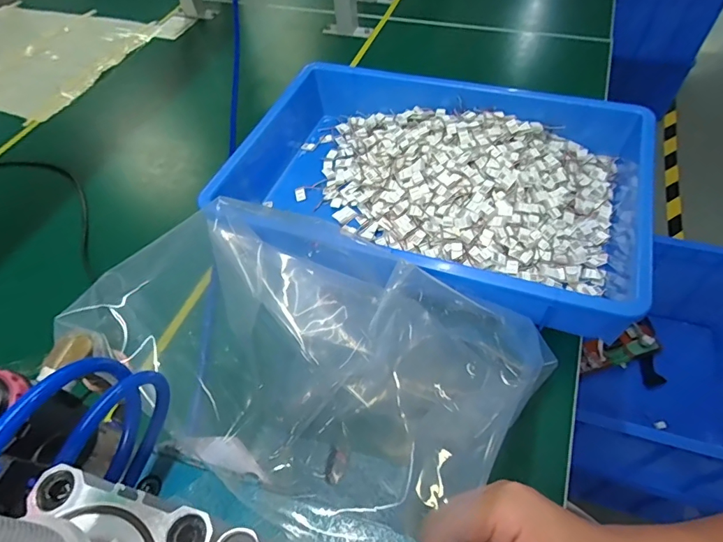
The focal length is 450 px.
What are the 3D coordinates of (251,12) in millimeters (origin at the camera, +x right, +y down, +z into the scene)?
(-226, -537, 937)

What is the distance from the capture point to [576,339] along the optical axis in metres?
0.42

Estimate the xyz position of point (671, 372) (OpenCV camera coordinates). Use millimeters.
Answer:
(721, 235, 1027)

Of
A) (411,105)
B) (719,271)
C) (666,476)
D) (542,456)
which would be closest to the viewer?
(542,456)

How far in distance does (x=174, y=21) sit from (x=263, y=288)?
0.80 meters

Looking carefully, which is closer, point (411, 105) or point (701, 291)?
point (411, 105)

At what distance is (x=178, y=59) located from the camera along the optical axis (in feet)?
2.82

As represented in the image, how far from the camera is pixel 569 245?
47.2 centimetres

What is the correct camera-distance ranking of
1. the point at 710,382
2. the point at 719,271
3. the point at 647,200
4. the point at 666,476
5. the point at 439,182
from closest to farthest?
the point at 647,200 → the point at 439,182 → the point at 666,476 → the point at 719,271 → the point at 710,382

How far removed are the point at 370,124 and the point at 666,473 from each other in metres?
0.76

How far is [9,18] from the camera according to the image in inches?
37.43

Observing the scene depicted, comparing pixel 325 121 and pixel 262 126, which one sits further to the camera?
pixel 325 121

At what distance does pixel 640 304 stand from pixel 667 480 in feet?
2.06

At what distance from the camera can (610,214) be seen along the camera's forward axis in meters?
0.49

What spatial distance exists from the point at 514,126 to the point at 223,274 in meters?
0.39

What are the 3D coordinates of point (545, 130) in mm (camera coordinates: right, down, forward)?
(227, -172, 547)

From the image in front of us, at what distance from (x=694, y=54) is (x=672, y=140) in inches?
15.36

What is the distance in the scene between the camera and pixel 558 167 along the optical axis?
523 mm

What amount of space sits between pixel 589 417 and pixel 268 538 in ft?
2.10

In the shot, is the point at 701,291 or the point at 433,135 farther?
the point at 701,291

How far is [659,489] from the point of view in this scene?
2.636ft

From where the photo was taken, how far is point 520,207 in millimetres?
487

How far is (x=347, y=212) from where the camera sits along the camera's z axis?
1.767ft
